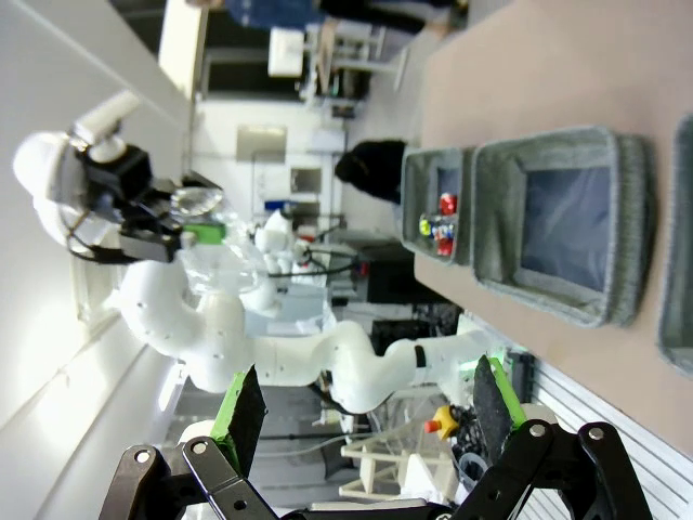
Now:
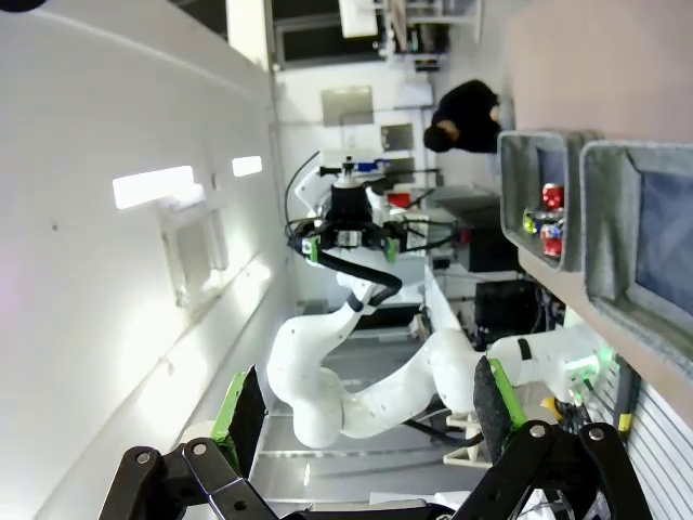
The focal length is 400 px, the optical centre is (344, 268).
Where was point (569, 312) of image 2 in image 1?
[461, 321]
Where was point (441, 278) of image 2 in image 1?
[339, 313]
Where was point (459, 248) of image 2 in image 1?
[358, 280]
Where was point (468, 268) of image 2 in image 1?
[366, 298]
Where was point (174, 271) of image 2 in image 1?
[78, 283]
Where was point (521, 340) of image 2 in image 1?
[417, 347]
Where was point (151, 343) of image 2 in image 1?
[50, 352]
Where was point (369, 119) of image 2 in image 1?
[281, 160]
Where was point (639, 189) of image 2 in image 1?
[525, 187]
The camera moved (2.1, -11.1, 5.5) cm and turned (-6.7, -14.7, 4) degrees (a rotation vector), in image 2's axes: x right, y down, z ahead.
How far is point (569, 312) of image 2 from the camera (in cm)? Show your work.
In image 1: (461, 321)
Lens distortion: too large to triangulate
Estimated depth ≈ 89.6 cm
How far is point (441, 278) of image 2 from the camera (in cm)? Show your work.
In image 1: (339, 313)
Lens distortion: small
Corrected for the turn = (339, 313) rotated by (6.7, 14.7, -4) degrees = (445, 263)
Shift in y = 263 − 278 = -15 px
Pixels from centre = 263 − 268 = -5 px
Depth = (focal length × move down − pixels from centre × move ahead) / shift = (400 × (-11.1) − (-5) × 5.5) / (-15) = (-4440 − (-27.5)) / (-15) = -4412.5 / (-15) = 294.2 cm
